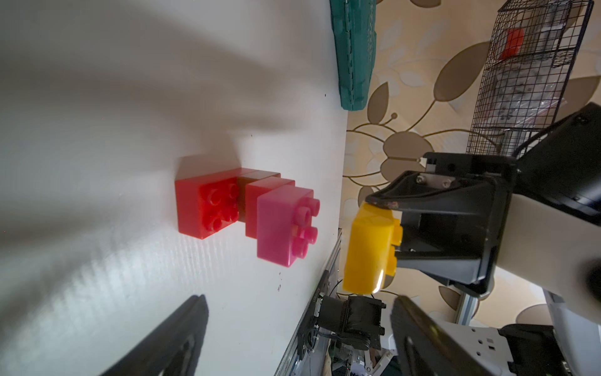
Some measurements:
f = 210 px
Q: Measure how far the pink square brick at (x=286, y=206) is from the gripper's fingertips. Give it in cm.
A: 4.2 cm away.
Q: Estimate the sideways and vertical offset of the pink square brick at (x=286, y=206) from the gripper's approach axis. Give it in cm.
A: Go 0.6 cm to the left and 3.5 cm up.
